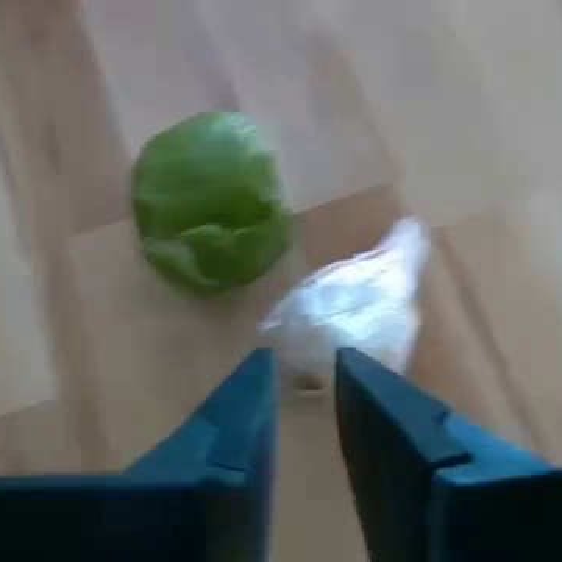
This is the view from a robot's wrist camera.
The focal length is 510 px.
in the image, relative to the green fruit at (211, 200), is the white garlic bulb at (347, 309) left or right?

Right.

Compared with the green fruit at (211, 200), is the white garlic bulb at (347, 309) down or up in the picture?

Down.

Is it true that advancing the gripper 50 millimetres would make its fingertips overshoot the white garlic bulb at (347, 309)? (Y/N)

Y.

